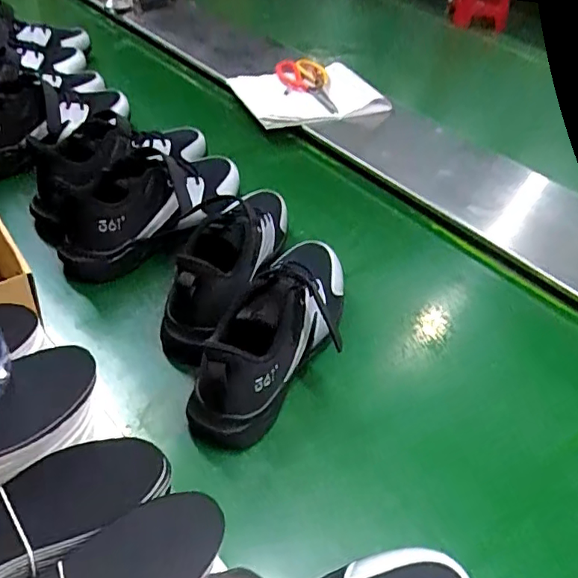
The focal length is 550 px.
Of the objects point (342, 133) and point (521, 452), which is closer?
point (521, 452)

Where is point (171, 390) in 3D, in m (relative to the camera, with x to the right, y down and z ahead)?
(-0.126, 0.108, 0.585)

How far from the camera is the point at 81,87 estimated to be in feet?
2.846

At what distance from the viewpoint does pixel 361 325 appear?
0.670m

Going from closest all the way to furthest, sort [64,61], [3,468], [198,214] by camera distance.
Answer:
[3,468] < [198,214] < [64,61]

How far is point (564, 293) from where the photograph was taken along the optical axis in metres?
0.802

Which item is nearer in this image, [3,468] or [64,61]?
[3,468]

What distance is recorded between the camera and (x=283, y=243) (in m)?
0.713

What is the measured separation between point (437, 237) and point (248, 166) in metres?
0.338

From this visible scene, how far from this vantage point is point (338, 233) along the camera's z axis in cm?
80.2

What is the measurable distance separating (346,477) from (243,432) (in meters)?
0.107

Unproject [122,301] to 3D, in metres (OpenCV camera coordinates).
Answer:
(-0.206, 0.015, 0.679)

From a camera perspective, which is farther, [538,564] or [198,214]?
[198,214]

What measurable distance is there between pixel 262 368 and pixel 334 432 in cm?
12.0

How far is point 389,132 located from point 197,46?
2.219 feet

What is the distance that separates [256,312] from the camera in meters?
0.525

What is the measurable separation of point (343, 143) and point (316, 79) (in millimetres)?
169

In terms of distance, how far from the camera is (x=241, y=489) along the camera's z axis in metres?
0.511

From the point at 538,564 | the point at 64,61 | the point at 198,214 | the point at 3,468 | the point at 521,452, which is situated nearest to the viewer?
the point at 3,468

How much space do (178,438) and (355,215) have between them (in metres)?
0.448

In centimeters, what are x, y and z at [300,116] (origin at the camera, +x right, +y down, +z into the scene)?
(2.1, -30.8, 97.5)

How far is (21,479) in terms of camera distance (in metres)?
0.415

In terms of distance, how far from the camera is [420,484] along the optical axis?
21.19 inches
